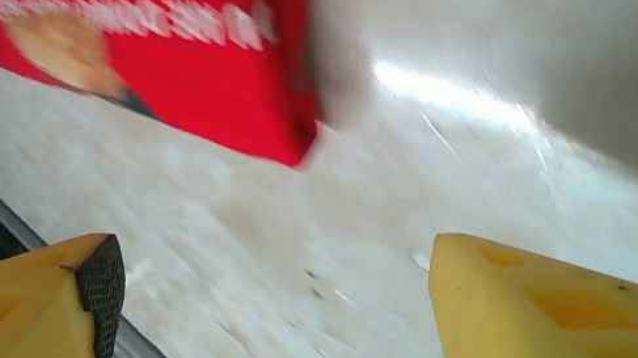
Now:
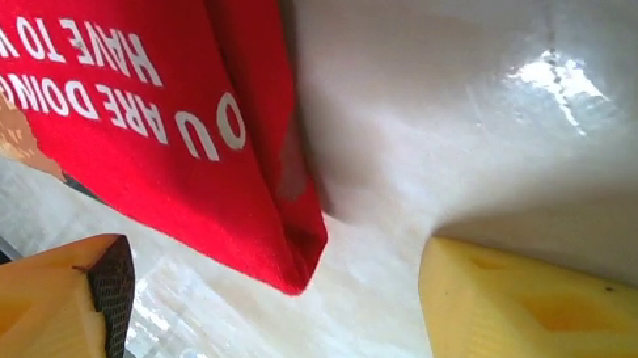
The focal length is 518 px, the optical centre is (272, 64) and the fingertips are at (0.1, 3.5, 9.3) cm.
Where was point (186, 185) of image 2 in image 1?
[232, 80]
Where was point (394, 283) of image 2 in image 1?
[367, 177]
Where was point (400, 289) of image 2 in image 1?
[371, 182]
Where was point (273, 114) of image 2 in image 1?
[295, 31]
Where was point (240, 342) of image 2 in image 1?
[234, 271]
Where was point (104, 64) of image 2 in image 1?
out of view
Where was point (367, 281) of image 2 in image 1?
[346, 178]
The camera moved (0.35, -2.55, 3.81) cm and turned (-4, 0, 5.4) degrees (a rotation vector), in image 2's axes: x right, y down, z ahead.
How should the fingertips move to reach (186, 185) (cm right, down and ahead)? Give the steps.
Same point in image 1: (232, 80)
Lens distortion: small
Without the rotation = (232, 80) rotated by (4, 0, -5.4) degrees = (232, 48)
Disparity in y = 48 - 185 = -137 px
Pixels from centre = 48 - 64 = -16 px
Depth = (focal length * move down - pixels from centre * move ahead) / disparity = (518 * (-2.55) - (-16) * 3.81) / (-137) = (-1320.9 - (-60.96)) / (-137) = -1259.94 / (-137) = 9.2 cm
Right of the camera = (x - centre x) * depth / focal length = (186 - 272) * 9.2 / 518 = -1.5 cm
Down from the camera = (y - centre y) * depth / focal length = (185 - 64) * 9.2 / 518 = 2.1 cm
From the fingertips = (right, down, depth) - fingertips = (-1.5, 2.1, 9.2) - (0.1, 3.5, 9.3) = (-1.6, -1.4, -0.1) cm
Between the fingers? maybe
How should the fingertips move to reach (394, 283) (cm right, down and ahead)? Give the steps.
Same point in image 1: (367, 177)
Lens distortion: small
Without the rotation = (367, 177) rotated by (4, 0, -5.4) degrees = (374, 130)
Disparity in y = 130 - 283 = -153 px
Pixels from centre = 130 - 64 = 66 px
Depth = (focal length * move down - pixels from centre * move ahead) / disparity = (518 * (-2.55) - 66 * 3.81) / (-153) = (-1320.9 - 251.46) / (-153) = -1572.36 / (-153) = 10.3 cm
Right of the camera = (x - centre x) * depth / focal length = (394 - 272) * 10.3 / 518 = 2.4 cm
Down from the camera = (y - centre y) * depth / focal length = (283 - 64) * 10.3 / 518 = 4.4 cm
From the fingertips = (right, down, depth) - fingertips = (2.4, 4.4, 10.3) - (0.1, 3.5, 9.3) = (2.3, 0.9, 1.0) cm
Between the fingers? maybe
